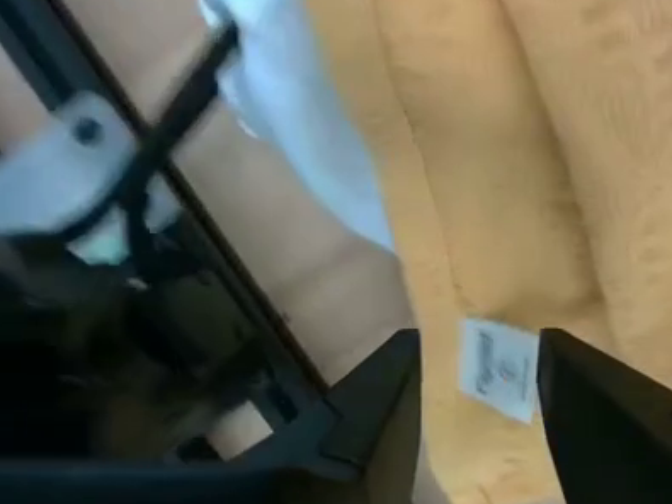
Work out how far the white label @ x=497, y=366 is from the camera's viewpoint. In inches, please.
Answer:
~6.1 inches
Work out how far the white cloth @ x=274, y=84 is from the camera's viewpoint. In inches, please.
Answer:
~6.4 inches
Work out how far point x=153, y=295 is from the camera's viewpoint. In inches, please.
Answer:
~6.9 inches
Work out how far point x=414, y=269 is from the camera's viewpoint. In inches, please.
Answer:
~6.4 inches
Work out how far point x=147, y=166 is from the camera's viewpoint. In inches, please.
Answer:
~6.8 inches
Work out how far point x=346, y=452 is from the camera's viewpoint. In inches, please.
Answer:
~2.4 inches
